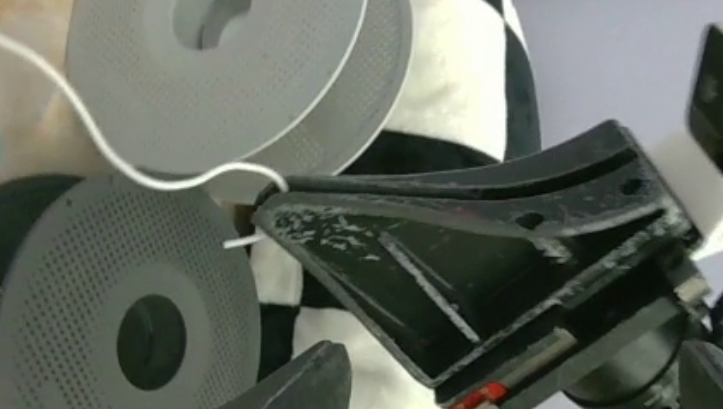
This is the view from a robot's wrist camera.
Which is nearer to us in this shot, the spot at (x=463, y=106) or the spot at (x=55, y=53)?

It's the spot at (x=55, y=53).

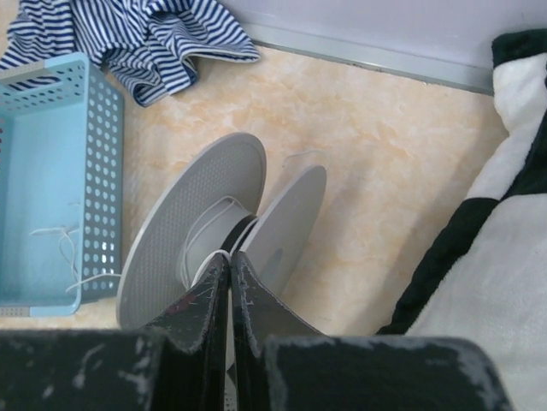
Which is nearer to us in this shot, the spot at (x=250, y=289) or the spot at (x=446, y=74)?

It's the spot at (x=250, y=289).

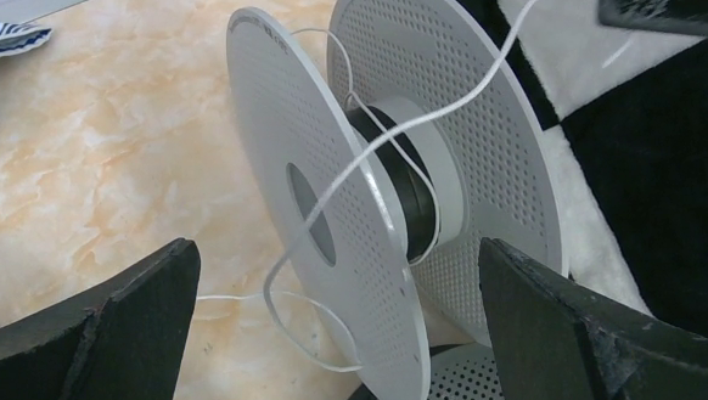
Which is nearer to us in this shot, the spot at (x=455, y=341) or the spot at (x=161, y=292)?

It's the spot at (x=161, y=292).

